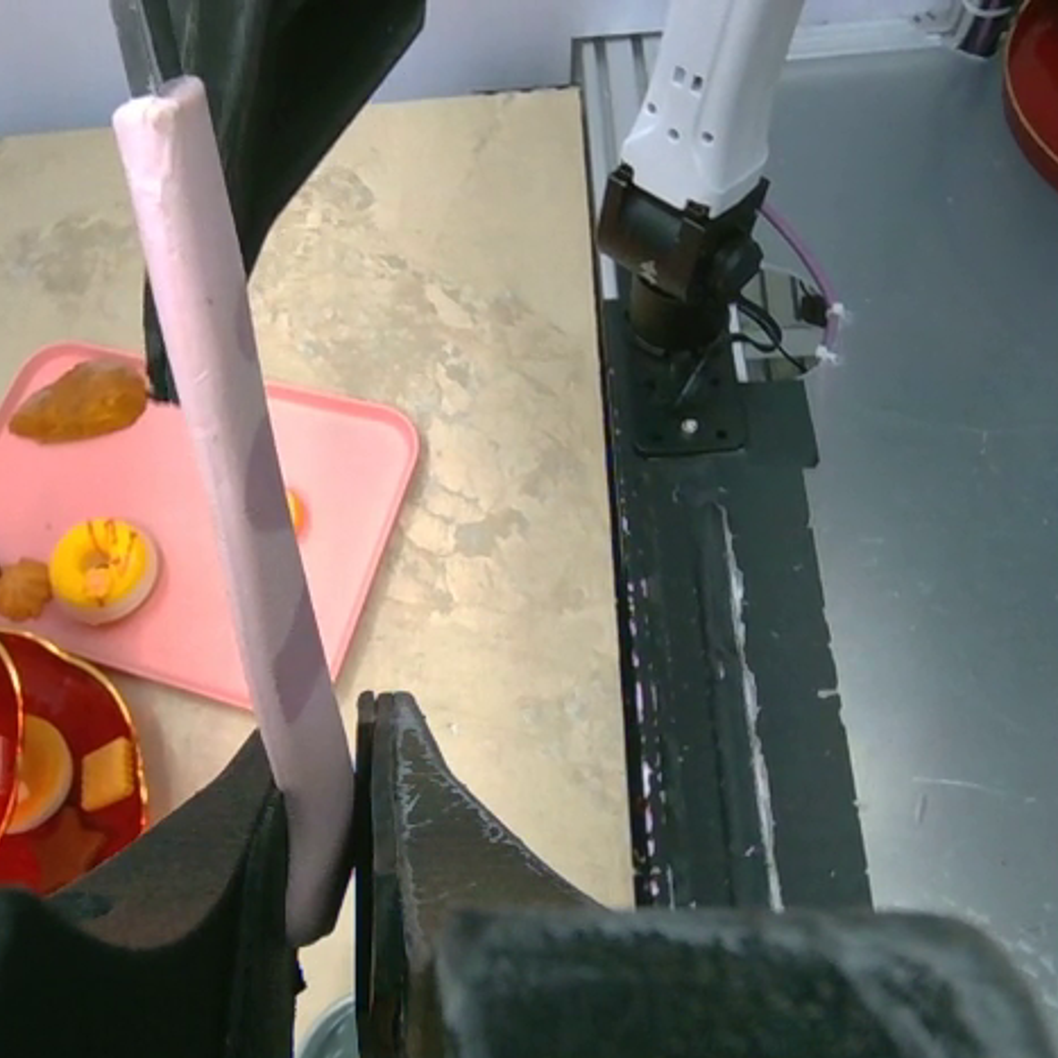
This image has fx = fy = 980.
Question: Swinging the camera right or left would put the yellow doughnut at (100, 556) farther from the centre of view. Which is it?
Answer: right

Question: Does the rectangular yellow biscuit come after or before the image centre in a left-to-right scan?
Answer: before

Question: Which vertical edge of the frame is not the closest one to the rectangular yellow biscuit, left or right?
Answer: right

